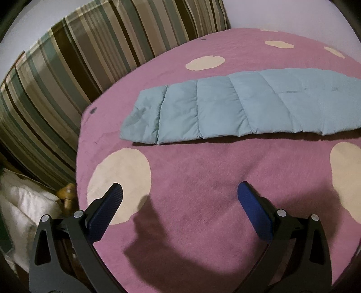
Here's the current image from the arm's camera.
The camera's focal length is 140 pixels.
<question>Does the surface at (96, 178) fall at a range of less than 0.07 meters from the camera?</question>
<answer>nope</answer>
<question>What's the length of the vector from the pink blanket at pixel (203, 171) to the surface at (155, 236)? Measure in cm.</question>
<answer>Straight line: 7.2 centimeters.</answer>
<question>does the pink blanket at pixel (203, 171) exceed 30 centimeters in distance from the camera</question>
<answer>nope</answer>
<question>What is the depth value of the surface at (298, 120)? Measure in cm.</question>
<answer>Roughly 10.4 centimeters from the viewpoint.</answer>
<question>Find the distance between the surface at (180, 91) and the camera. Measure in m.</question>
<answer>It's about 0.198 meters away.</answer>
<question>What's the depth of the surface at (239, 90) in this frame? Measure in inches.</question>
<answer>Close to 6.5 inches.</answer>
